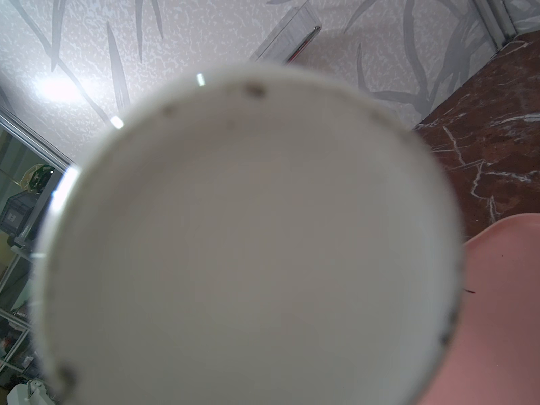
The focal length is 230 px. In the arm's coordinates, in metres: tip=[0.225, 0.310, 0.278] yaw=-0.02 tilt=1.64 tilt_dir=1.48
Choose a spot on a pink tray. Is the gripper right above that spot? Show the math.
Pink tray: pixel (515, 357)
Going straight down, the gripper lands at: (248, 334)
Gap right in the image ≈ 0.091 m
Gap up in the image ≈ 0.079 m (as if seen from straight overhead; perspective puts the point's pixel below the landing spot)
Image right, in the arm's axes = (cos(yaw), sin(yaw)) = (cos(-0.02), sin(-0.02)) = (1.000, -0.020)
Image up, in the arm's axes = (-sin(yaw), cos(yaw)) = (0.020, 1.000)
Move = gap right × image right + gap up × image up = 0.091 × (1.000, -0.020) + 0.079 × (0.020, 1.000) = (0.093, 0.077) m
New position = tip + move = (0.225, 0.310) + (0.093, 0.077) = (0.318, 0.387) m
Distance to move = √(0.093² + 0.077²) = 0.121 m
Lined up (within 0.02 m)? 0.121 ≥ 0.02, so no
